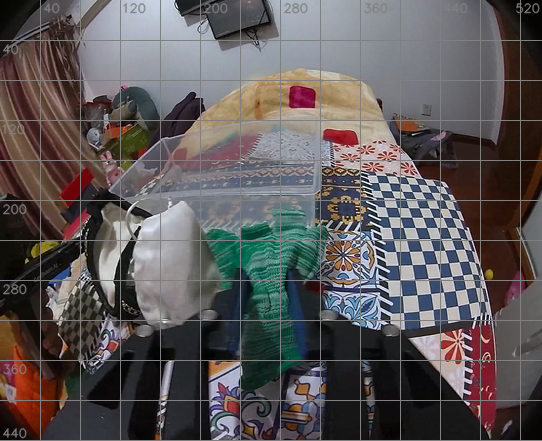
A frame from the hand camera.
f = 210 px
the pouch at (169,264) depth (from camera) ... 11 centimeters.
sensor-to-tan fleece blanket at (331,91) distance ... 56 centimeters.
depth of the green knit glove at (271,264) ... 11 centimeters.
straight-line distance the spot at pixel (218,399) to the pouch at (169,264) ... 11 centimeters.
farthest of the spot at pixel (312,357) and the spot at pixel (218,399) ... The spot at pixel (218,399).
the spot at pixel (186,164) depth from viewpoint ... 34 centimeters.
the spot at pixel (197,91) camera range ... 134 centimeters.
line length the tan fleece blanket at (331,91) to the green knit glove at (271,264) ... 67 centimeters.
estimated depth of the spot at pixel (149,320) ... 12 centimeters.
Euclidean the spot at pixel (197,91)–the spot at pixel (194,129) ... 95 centimeters.
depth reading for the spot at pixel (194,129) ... 72 centimeters.
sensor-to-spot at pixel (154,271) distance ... 11 centimeters.
